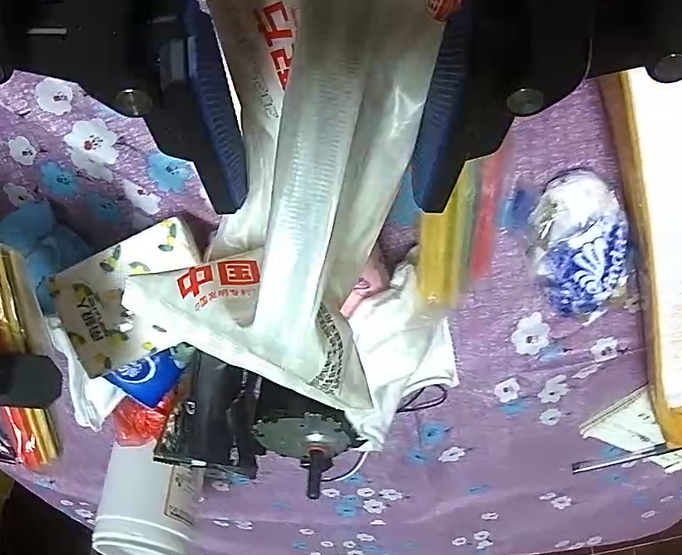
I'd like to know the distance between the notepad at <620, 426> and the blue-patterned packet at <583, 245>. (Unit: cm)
23.8 centimetres.
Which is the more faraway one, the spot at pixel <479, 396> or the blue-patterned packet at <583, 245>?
The spot at pixel <479, 396>.
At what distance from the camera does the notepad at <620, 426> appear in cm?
36.6 centimetres.
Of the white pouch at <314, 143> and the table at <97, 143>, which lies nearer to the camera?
The white pouch.
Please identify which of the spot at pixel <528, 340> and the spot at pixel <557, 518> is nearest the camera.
The spot at pixel <528, 340>.
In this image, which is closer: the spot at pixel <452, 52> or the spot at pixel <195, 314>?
The spot at pixel <452, 52>.
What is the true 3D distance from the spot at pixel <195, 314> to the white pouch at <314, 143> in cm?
5.2 centimetres.
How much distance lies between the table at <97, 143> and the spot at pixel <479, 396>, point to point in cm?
28.1 centimetres.
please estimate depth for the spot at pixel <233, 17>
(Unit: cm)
10.0 centimetres.
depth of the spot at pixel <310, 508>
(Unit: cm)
51.1 centimetres.
